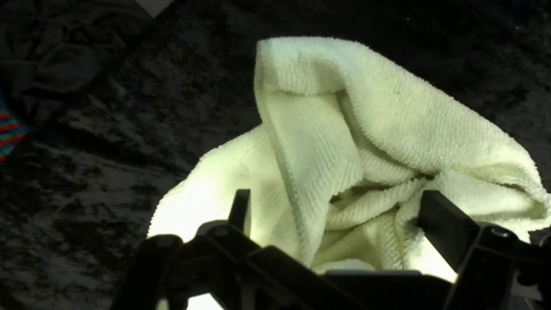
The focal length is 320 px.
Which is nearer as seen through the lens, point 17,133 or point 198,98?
point 198,98

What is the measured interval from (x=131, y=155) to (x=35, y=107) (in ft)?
3.935

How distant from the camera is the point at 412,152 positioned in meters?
0.156

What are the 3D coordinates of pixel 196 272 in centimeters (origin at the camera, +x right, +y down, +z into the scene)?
(-2.8, 4.1, 11.1)

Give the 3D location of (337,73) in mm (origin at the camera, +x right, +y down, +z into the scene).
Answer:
(27, -37, 142)

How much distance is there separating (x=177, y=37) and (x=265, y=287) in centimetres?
15.6

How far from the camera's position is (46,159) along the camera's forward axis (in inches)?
8.93

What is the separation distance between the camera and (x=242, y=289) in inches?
3.77

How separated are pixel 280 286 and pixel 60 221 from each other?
0.777 ft

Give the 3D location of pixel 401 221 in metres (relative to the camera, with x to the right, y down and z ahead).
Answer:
(0.063, 0.033, 0.161)

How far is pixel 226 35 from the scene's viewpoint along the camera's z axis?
18.2 centimetres

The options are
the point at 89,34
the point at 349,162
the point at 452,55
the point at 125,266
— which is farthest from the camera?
the point at 89,34

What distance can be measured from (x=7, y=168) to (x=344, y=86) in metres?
0.250

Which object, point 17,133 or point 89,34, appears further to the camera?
point 17,133

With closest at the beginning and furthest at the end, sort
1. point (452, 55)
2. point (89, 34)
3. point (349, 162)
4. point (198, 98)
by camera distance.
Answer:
1. point (349, 162)
2. point (452, 55)
3. point (198, 98)
4. point (89, 34)

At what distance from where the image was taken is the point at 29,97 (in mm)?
1111

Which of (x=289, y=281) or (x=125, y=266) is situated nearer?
(x=289, y=281)

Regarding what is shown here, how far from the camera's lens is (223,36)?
18.2cm

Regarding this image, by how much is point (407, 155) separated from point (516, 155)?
0.179ft

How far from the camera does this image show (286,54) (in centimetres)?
13.8

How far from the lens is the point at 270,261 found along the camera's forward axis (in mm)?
91

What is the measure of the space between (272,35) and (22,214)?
237 millimetres

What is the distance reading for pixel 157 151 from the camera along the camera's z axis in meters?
0.214
